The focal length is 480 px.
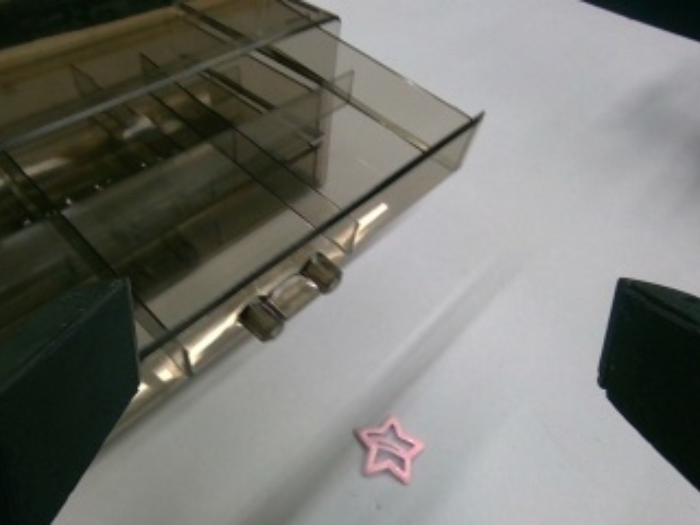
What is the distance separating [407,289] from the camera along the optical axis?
0.258 metres

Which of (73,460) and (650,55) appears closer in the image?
(73,460)

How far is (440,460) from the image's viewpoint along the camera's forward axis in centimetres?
20.2

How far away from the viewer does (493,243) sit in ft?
0.946

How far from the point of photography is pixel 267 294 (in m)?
0.141

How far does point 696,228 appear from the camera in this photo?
0.319m

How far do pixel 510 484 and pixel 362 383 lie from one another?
0.242ft

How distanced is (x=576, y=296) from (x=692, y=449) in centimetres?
21.1

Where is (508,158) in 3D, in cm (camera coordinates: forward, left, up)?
(34.5, -11.3, 7.4)

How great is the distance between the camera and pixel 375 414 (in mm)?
211

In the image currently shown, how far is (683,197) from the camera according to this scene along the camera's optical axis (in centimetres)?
33.9

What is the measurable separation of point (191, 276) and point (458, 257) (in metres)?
0.150

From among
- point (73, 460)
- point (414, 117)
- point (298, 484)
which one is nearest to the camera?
point (73, 460)

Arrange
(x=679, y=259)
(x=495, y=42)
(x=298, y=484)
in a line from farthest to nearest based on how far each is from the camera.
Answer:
(x=495, y=42) → (x=679, y=259) → (x=298, y=484)

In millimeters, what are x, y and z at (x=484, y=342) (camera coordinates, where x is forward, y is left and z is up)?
(243, -67, -40)

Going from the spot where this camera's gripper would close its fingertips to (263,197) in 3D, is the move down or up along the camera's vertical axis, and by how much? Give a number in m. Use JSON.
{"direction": "up", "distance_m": 0.043}

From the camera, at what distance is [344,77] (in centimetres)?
23.4

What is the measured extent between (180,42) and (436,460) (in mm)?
275

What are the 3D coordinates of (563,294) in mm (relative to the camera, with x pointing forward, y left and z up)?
(270, -118, -18)

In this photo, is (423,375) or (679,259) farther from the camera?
(679,259)

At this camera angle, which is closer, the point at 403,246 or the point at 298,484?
the point at 298,484

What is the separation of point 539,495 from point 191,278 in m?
0.189

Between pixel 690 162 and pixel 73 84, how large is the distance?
1.404 ft

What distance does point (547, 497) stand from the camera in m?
0.198

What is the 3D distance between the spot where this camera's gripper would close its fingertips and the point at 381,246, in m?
0.165

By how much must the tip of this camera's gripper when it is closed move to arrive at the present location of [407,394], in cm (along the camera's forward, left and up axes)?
(10.5, -2.3, -5.3)

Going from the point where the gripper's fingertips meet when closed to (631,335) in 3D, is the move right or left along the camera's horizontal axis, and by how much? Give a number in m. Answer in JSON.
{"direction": "right", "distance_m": 0.043}
